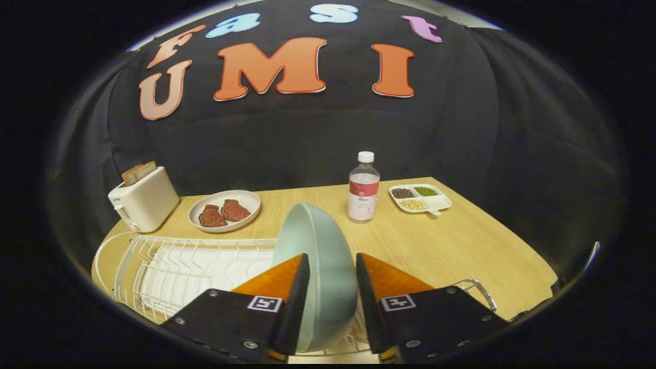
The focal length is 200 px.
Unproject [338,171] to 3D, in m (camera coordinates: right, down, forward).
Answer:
(0.033, -0.047, 0.621)

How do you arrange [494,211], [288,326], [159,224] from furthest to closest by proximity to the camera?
[494,211]
[159,224]
[288,326]

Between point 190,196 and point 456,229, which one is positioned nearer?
point 456,229

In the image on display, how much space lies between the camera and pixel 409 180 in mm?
631

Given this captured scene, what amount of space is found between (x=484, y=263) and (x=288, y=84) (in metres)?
0.689

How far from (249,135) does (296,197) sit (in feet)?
0.851

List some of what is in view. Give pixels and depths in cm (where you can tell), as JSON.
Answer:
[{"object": "pale green plate", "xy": [321, 265], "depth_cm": 11.0}, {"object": "divided tray", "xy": [420, 197], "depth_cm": 48.3}, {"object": "capped bottle", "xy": [363, 187], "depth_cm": 36.6}, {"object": "wooden table", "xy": [465, 246], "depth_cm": 31.0}, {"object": "white toaster", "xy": [144, 206]}, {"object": "white wire dish rack", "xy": [178, 268]}]

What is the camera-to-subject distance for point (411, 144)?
60.5cm

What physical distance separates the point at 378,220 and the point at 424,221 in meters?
0.113

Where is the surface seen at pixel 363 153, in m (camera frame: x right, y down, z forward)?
(0.067, -0.068, 0.363)

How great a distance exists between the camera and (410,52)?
45.4 centimetres

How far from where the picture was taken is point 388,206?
0.480 meters

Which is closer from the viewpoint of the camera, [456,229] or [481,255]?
[481,255]

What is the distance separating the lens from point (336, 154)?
59.5 cm

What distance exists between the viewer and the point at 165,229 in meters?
0.359

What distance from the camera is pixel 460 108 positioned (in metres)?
0.550

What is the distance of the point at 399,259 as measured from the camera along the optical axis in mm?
302

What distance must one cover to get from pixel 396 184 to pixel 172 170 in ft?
2.581
